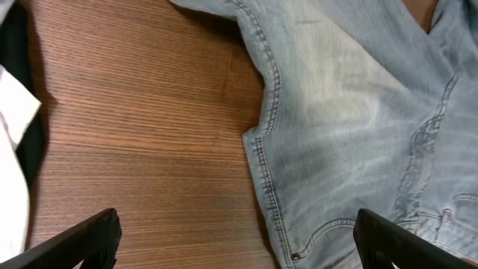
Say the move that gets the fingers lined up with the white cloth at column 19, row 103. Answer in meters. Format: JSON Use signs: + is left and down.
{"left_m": 0.137, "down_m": -0.024}
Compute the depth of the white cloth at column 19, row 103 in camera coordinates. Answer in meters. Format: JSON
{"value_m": 0.150}
